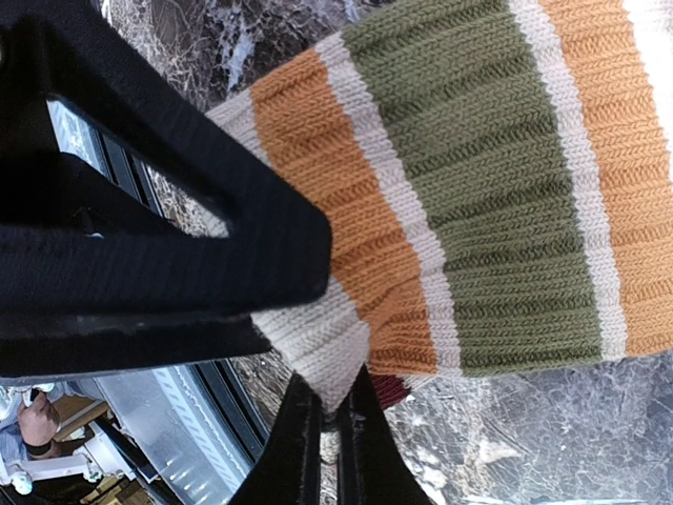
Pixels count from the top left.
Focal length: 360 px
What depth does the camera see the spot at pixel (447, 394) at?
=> The camera is 10.4 centimetres from the spot at pixel (447, 394).
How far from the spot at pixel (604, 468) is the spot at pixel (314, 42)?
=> It's about 15.6 centimetres.
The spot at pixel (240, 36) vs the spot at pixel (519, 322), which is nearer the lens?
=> The spot at pixel (519, 322) is in front.
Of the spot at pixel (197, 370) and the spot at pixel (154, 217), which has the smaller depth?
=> The spot at pixel (154, 217) is closest.
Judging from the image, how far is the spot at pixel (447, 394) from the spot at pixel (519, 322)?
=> The distance is about 4.6 centimetres.
